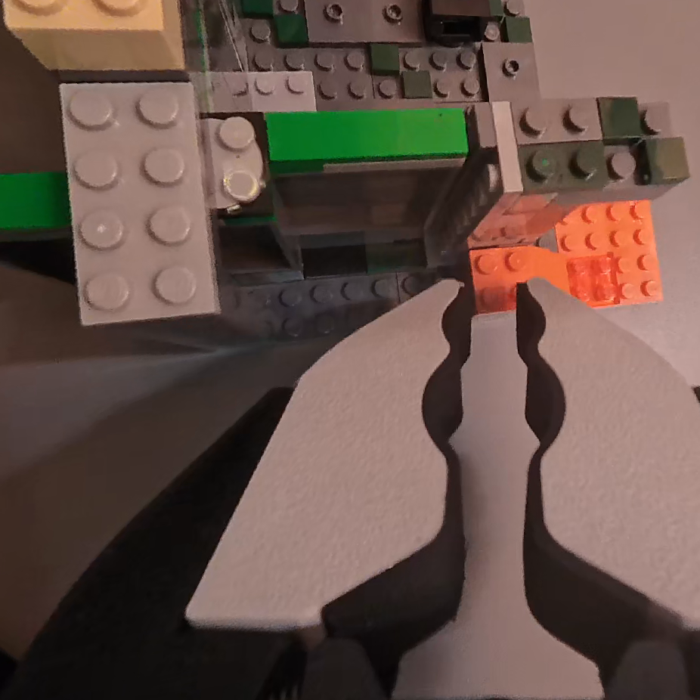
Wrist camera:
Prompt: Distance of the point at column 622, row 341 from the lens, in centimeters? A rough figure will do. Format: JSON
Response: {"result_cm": 10}

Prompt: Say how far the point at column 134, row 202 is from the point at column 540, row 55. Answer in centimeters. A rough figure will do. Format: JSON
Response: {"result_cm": 14}

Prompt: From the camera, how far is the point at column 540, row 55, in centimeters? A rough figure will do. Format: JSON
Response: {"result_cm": 18}

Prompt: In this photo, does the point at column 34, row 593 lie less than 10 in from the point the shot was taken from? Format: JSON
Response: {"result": true}

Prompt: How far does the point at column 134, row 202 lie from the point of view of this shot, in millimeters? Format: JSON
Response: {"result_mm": 92}

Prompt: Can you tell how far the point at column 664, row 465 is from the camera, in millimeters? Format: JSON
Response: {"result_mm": 74}

